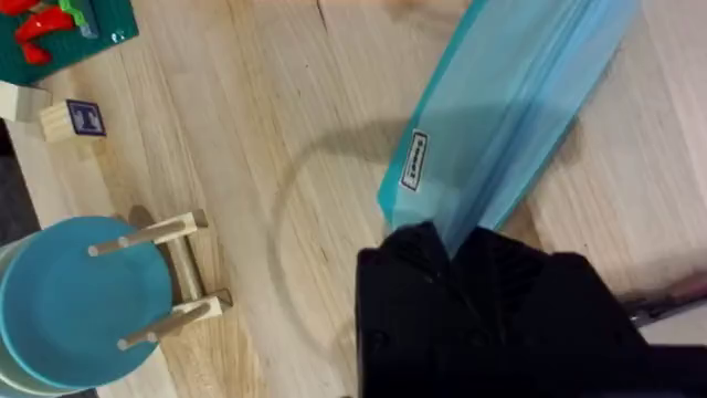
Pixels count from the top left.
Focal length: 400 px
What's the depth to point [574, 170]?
From where the picture was taken, point [574, 170] is about 0.252 meters away.
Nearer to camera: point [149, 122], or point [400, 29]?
Between point [400, 29] and point [149, 122], the nearer to the camera turns out to be point [400, 29].
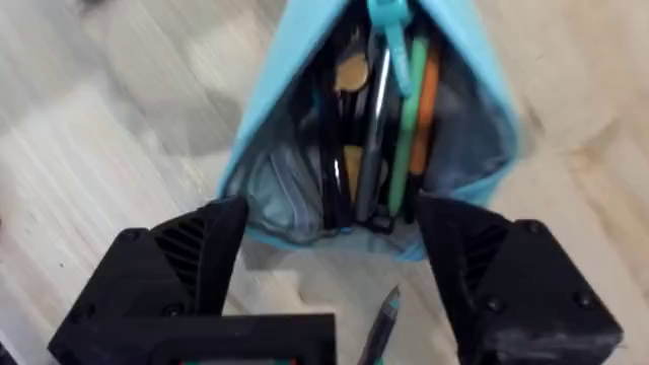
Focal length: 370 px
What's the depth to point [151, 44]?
From where the picture was taken, point [151, 44] is about 0.266 meters away.
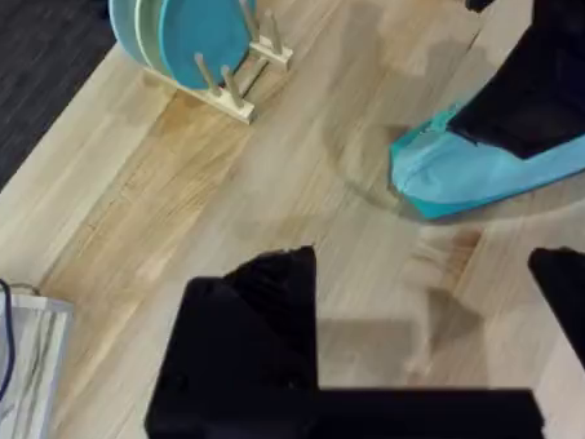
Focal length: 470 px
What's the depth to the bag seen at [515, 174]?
From where the picture was taken, the bag seen at [515, 174] is about 0.356 meters away.
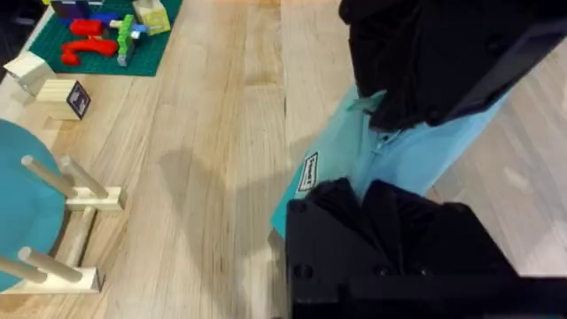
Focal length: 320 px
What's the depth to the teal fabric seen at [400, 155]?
From where the picture was taken, the teal fabric seen at [400, 155] is about 0.197 meters away.
